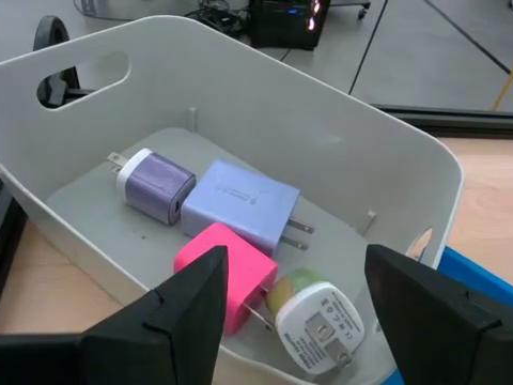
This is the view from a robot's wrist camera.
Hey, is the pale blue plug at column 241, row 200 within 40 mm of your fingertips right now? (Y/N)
N

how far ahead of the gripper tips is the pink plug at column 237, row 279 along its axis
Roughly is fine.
approx. 38 mm

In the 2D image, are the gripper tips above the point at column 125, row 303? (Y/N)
Y

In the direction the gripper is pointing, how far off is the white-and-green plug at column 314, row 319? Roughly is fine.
approx. 11 mm

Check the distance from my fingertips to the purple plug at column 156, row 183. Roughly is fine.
approx. 111 mm

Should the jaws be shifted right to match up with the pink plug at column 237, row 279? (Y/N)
N

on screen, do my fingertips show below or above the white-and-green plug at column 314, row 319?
above

